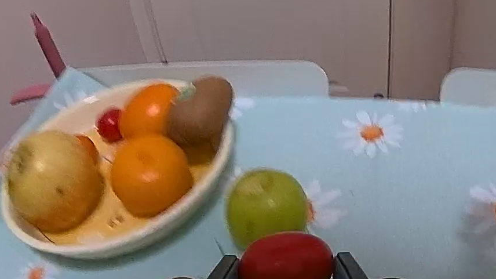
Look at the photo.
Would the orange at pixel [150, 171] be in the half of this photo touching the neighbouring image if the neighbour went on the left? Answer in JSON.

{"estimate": "yes"}

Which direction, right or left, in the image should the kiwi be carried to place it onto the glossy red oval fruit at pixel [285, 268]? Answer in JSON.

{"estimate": "right"}

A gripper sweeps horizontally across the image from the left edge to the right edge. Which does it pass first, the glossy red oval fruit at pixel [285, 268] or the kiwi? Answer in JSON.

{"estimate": "the kiwi"}

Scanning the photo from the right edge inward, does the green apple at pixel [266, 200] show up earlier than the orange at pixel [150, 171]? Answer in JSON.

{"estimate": "yes"}

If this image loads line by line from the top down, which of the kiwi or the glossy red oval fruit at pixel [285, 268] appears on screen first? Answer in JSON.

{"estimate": "the kiwi"}

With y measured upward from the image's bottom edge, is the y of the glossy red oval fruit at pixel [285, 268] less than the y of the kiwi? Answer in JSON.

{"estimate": "yes"}

